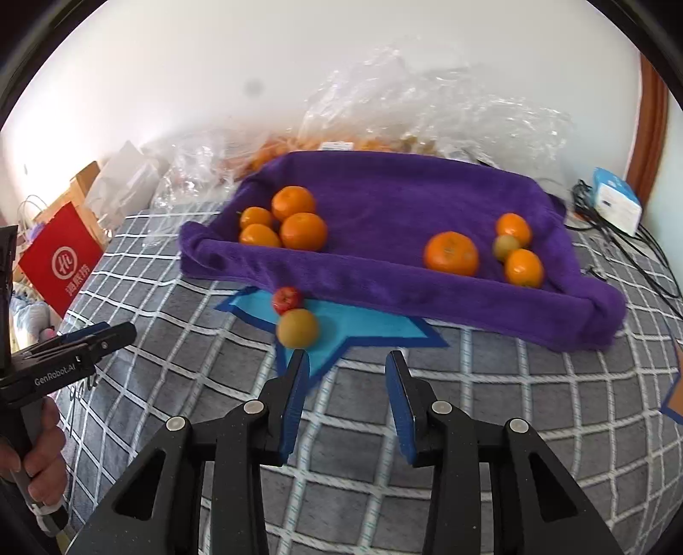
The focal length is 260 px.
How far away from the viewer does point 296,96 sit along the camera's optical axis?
371 mm

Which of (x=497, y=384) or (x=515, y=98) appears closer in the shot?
(x=497, y=384)

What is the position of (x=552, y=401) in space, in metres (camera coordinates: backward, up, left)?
(-0.120, -0.071, -0.133)

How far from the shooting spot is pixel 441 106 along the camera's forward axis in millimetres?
310

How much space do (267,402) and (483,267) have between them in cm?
18.8

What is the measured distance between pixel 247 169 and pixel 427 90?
29.4cm

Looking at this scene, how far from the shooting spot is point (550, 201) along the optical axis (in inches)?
8.42

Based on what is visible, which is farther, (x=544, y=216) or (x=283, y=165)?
(x=283, y=165)

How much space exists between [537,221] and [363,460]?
247mm

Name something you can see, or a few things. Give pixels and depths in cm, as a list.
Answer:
- blue star mat (363, 329): 17.7 cm
- purple towel (401, 197): 27.8 cm
- yellow fruit (298, 328): 15.9 cm
- red fruit (287, 300): 17.7 cm

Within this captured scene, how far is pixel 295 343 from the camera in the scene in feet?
0.523

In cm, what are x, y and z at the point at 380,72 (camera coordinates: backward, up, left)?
(-28.9, 32.5, -5.1)

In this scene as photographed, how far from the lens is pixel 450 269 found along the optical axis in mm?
172

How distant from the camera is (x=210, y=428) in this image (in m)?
0.068

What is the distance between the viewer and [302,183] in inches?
12.35

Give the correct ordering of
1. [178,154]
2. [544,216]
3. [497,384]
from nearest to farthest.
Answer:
[497,384] → [544,216] → [178,154]

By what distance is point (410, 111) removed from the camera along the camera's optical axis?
32.9cm

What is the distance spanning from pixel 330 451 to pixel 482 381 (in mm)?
99
